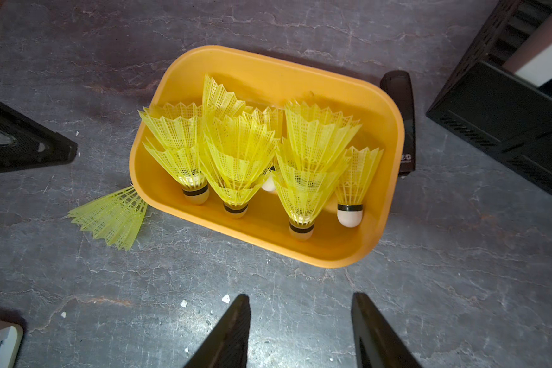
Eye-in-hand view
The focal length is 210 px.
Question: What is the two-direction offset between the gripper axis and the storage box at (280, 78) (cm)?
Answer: 2.3 to the left and 8.2 up

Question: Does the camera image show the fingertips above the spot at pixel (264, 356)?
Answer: yes

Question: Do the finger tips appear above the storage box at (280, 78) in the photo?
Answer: no

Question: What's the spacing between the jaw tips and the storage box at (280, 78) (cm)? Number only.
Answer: 20.6

